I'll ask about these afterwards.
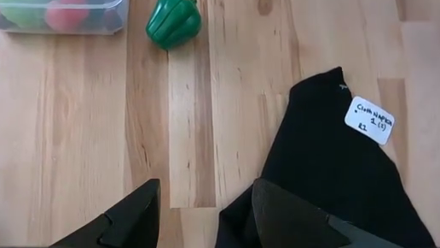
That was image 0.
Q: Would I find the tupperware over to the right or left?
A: left
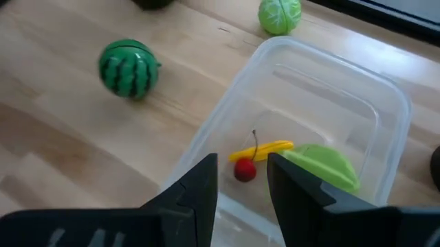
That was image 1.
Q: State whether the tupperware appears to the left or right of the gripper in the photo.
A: right
